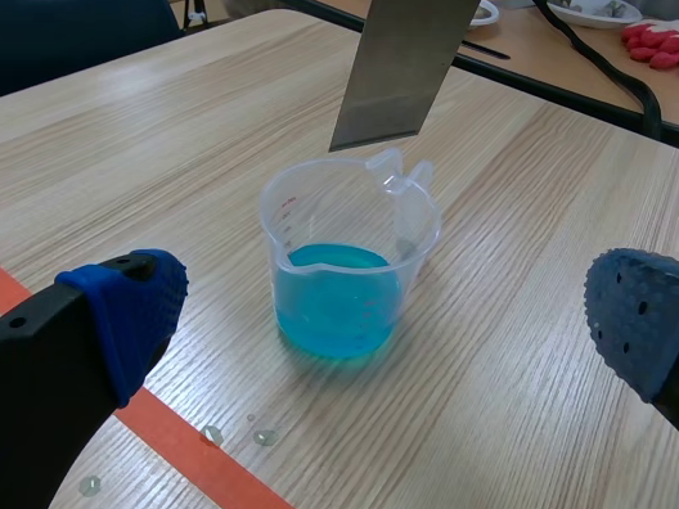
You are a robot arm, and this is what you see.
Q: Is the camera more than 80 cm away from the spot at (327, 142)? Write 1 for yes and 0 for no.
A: 0
